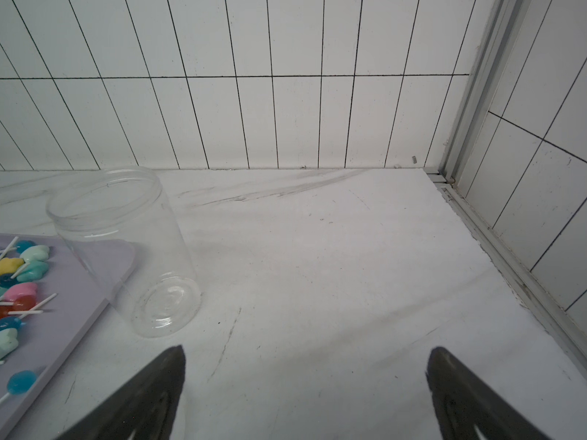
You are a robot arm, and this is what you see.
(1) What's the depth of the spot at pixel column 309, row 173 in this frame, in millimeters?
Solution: It's 438 mm away.
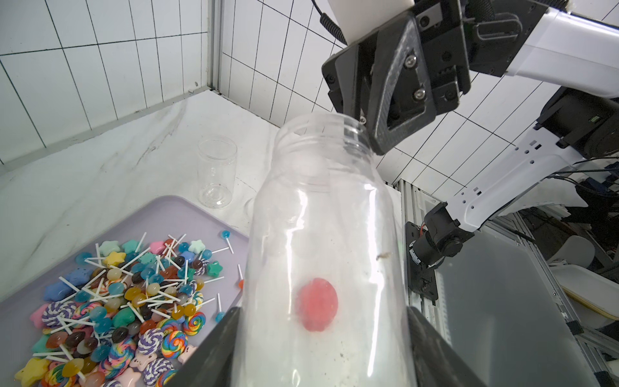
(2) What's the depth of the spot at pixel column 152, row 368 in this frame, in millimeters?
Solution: It's 247 mm away.
